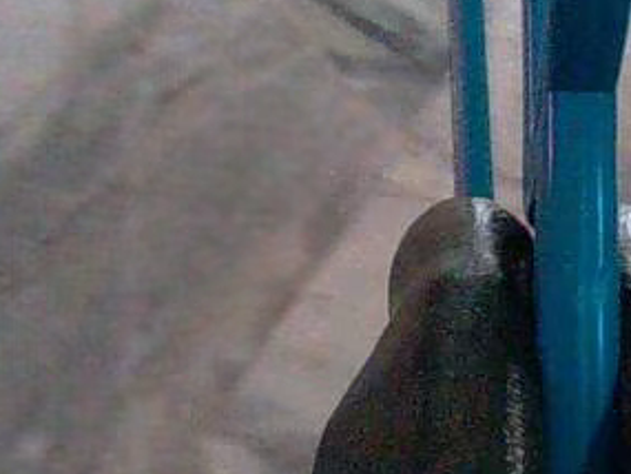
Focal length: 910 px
I'd like to know the distance between the blue bar at [581, 176] and the surface at [129, 304]. Round it. Reply in plain English. It may not be in the frame, in which case answer absent. Looks like 75 centimetres.
